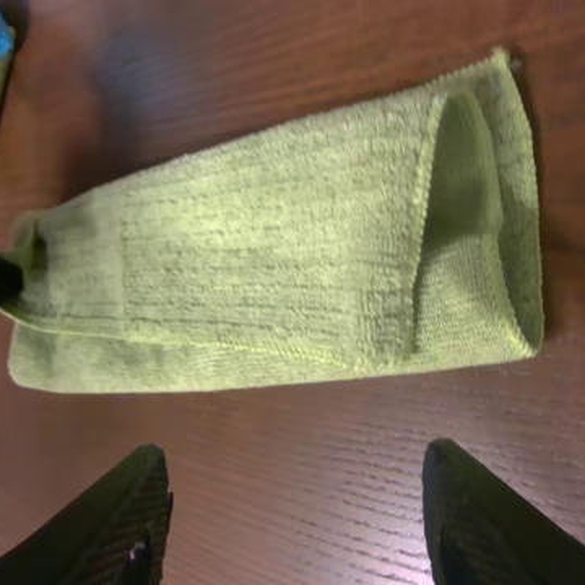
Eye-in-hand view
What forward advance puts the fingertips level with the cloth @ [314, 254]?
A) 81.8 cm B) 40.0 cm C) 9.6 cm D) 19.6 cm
C
